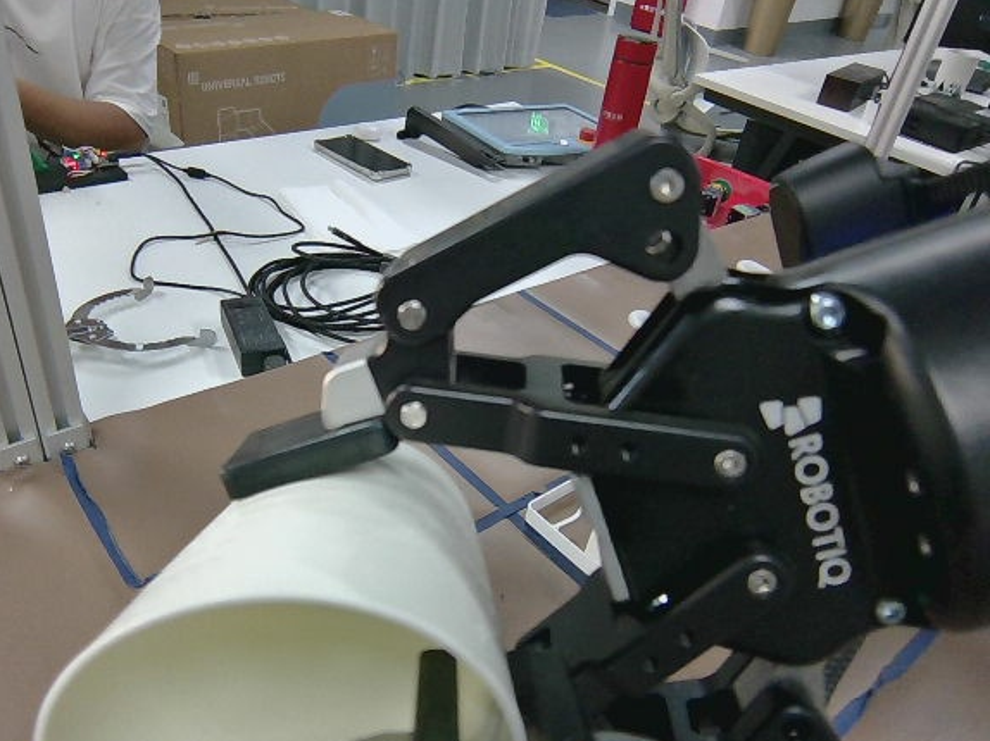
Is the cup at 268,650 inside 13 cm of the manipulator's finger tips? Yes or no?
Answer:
Yes
